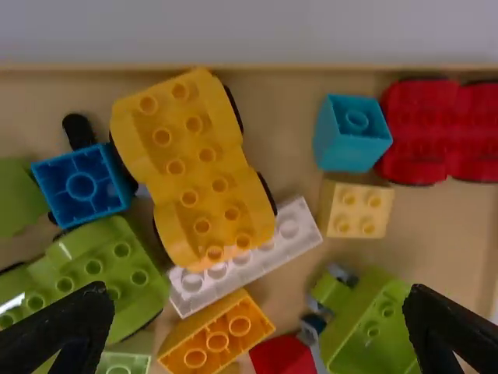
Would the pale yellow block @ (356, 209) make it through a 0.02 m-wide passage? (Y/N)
N

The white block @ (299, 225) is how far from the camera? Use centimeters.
~18.2 cm

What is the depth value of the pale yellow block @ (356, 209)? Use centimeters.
~18.2 cm

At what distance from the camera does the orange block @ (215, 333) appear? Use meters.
~0.178 m

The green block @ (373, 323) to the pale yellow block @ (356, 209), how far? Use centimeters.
~8.2 cm

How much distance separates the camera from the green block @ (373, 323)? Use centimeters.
~20.1 cm

